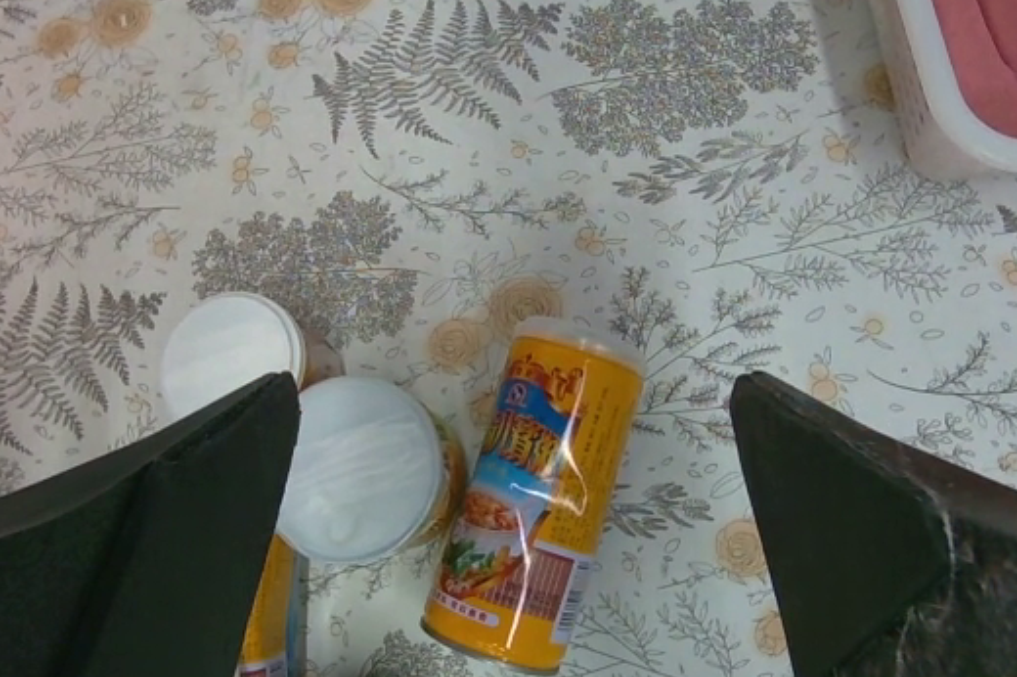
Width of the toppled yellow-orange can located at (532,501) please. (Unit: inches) Roughly 2.4 inches
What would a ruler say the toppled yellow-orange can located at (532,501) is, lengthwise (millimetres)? Roughly 139 millimetres
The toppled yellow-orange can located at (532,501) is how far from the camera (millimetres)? Roughly 322 millimetres
